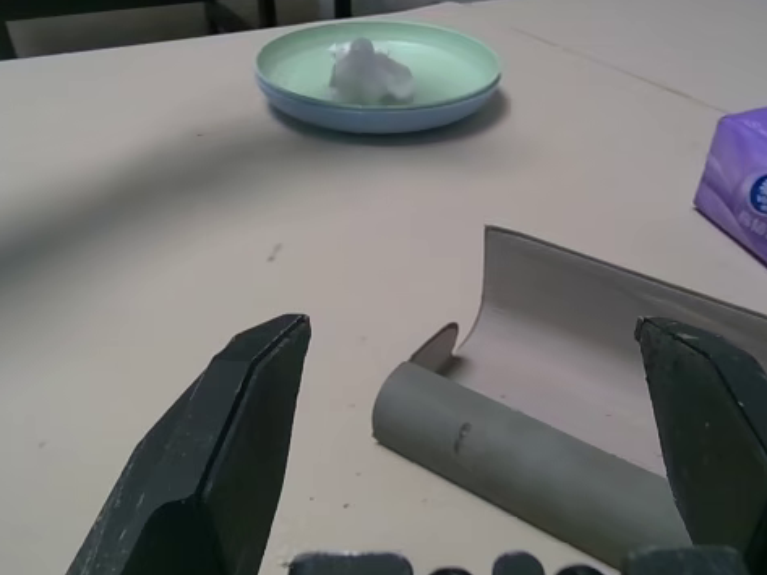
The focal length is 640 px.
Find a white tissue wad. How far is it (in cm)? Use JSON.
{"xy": [368, 76], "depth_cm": 44.4}
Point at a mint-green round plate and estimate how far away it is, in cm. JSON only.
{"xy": [454, 65], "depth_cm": 53.0}
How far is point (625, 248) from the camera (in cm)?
33.9
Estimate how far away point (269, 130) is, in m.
0.447
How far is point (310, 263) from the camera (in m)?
0.317
